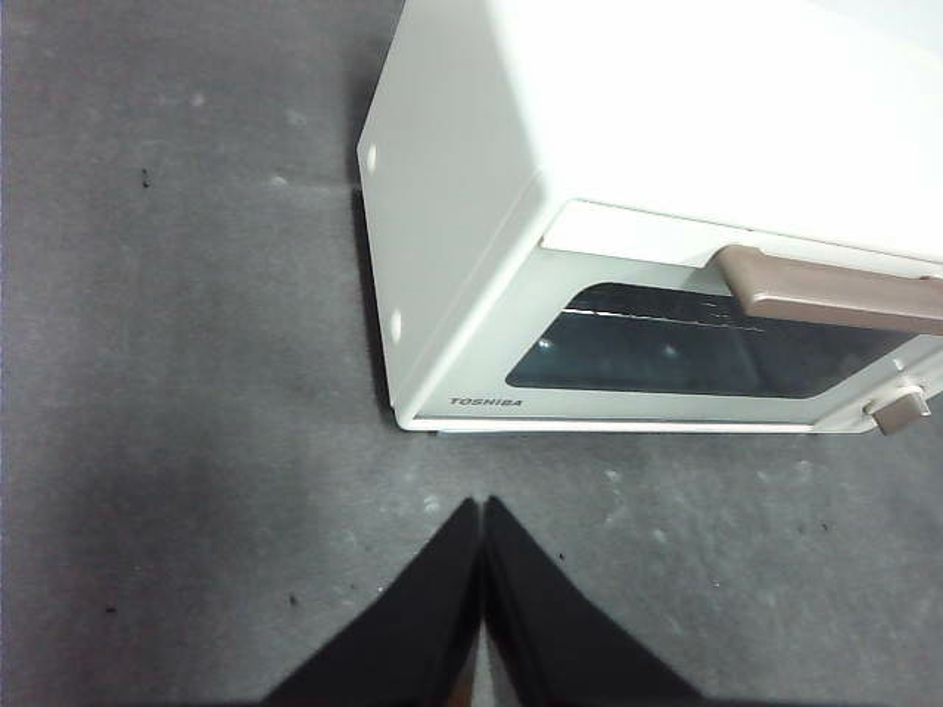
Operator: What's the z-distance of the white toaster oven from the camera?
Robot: The white toaster oven sits about 23.6 centimetres away.
